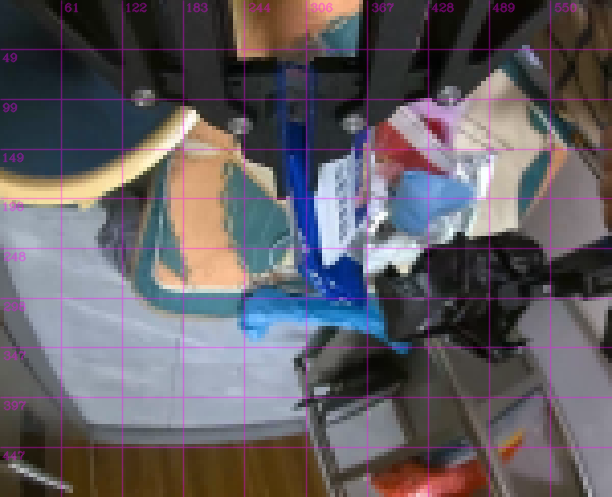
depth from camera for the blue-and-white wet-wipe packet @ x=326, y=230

About 5 inches.

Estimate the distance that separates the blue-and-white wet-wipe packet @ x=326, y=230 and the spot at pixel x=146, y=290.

About 11 inches.

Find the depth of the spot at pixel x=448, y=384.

About 18 inches.

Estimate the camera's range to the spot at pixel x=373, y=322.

About 14 inches.

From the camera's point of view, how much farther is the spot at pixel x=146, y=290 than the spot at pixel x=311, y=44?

About 5 inches.

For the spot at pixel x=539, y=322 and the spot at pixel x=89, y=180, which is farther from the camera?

The spot at pixel x=539, y=322.

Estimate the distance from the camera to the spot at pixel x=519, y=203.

About 15 inches.

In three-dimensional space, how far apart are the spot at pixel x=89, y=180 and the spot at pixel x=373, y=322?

About 13 inches.

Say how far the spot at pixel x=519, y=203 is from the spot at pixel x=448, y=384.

About 13 inches.

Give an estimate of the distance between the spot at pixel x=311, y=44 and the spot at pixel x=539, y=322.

About 32 inches.

